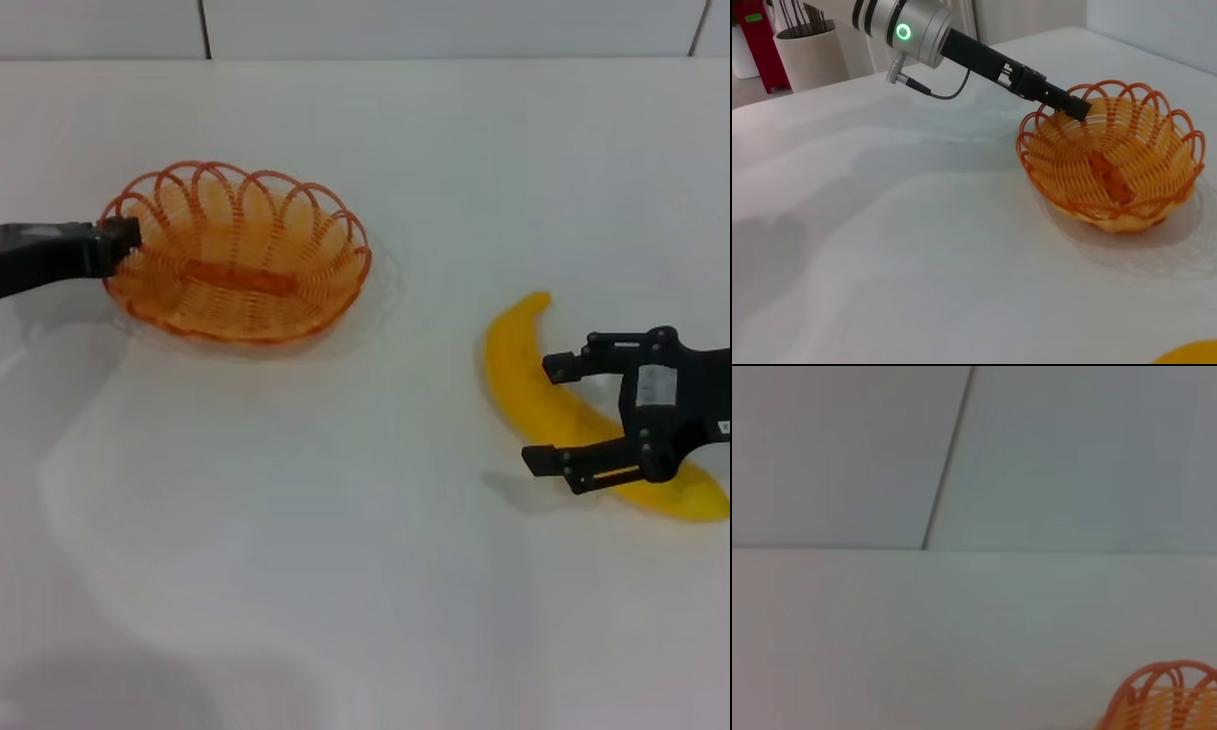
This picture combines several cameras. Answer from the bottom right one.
Report the depth value at the point at (960,715). Report lengths in inches.
Answer:
10.0 inches
Compute the depth of the pale panelled wall at pixel (1080,447) in camera coordinates. Report lengths in inches.
Answer:
14.9 inches
is the point at (1007,512) nearer to camera compared to the point at (769,706)
Answer:
No
Is the point at (983,645) less than 6 inches out from the lens?
Answer:
No
closer to camera: the point at (788,487) or the point at (994,723)?
Answer:
The point at (994,723)
Is the separation between the point at (891,591) and the camera under 7 inches?
Answer:
No
